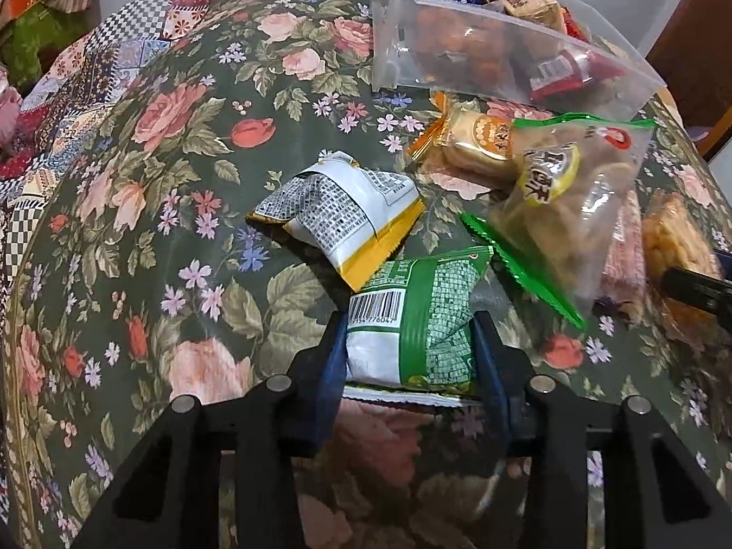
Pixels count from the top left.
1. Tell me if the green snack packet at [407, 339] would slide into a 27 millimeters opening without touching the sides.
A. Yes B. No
B
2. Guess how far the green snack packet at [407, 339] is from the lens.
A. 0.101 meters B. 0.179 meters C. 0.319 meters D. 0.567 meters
A
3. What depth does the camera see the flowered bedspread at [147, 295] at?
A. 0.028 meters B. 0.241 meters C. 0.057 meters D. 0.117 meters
D
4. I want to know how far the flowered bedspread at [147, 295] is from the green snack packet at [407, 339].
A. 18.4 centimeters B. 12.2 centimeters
B
